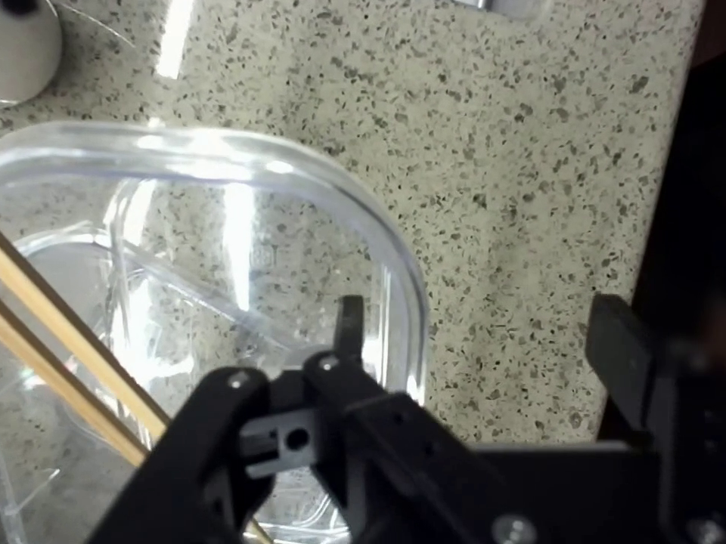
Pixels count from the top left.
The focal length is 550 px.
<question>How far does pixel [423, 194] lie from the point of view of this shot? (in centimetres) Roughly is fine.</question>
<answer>I'd estimate 29 cm.</answer>
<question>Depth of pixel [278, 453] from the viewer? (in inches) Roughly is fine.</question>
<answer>Pixel [278, 453] sits about 5 in away.</answer>
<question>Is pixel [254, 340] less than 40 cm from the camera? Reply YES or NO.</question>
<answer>YES.</answer>
